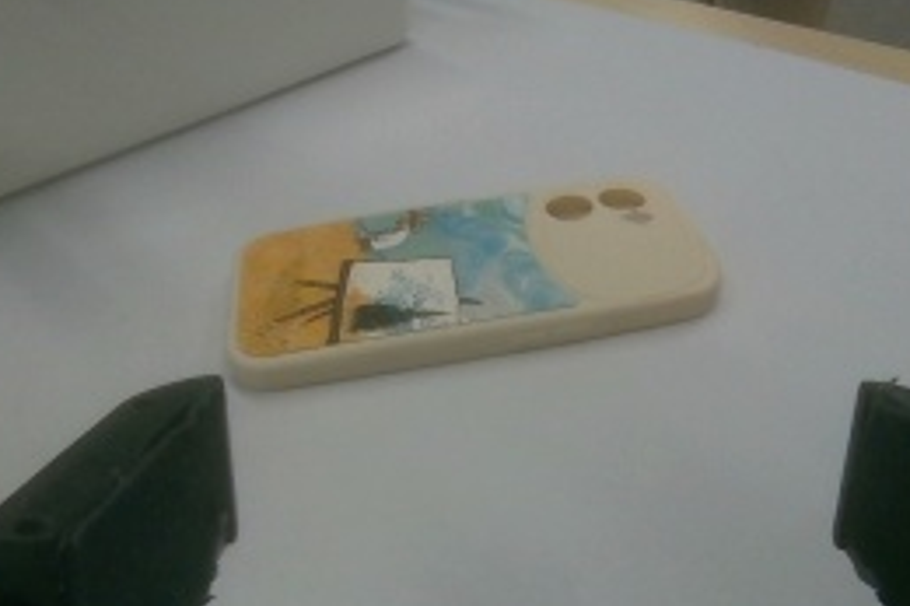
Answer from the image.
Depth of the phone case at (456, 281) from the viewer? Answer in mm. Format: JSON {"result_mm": 258}
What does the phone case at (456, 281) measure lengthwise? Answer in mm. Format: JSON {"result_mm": 165}
